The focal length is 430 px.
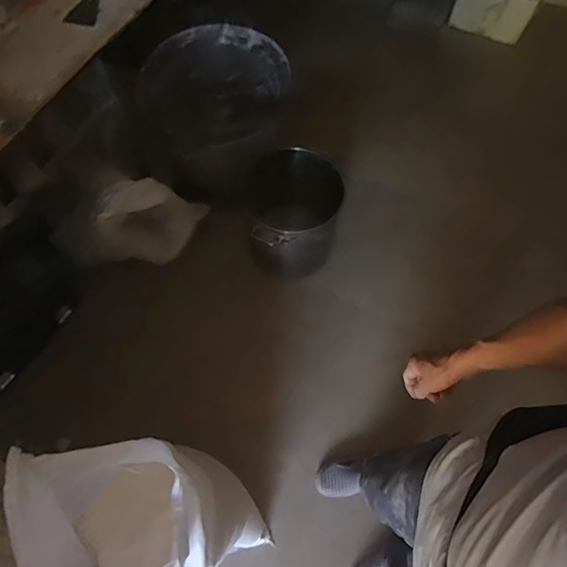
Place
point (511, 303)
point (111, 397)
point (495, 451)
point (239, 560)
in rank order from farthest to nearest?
point (511, 303), point (111, 397), point (239, 560), point (495, 451)

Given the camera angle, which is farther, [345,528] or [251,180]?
[251,180]

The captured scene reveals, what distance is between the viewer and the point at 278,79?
4.852 feet

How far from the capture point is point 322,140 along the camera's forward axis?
154.9cm

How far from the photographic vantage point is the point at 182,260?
1558 millimetres

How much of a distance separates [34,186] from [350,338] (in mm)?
1162

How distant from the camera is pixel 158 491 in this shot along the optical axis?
104.3cm

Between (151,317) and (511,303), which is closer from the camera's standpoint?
(151,317)

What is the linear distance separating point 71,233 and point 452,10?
2229 millimetres

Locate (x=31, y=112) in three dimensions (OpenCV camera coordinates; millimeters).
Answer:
(-607, -412, 1026)

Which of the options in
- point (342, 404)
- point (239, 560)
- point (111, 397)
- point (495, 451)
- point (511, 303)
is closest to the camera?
point (495, 451)

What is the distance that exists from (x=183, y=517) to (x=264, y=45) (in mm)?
1422

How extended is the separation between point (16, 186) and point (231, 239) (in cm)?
68.8

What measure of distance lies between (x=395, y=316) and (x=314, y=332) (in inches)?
14.98

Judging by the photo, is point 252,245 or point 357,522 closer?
point 357,522

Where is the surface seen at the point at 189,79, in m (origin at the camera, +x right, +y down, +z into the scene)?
(-0.335, -0.725, 1.513)

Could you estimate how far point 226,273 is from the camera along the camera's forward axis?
1.571 m

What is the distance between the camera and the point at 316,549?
1.276m

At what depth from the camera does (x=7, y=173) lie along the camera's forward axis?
1130mm

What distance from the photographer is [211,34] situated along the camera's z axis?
148.6 cm

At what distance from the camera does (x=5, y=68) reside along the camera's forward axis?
104.8 cm

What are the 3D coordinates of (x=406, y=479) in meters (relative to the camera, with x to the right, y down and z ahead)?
(0.186, 0.296, 0.646)

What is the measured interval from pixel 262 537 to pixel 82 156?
147.2 centimetres
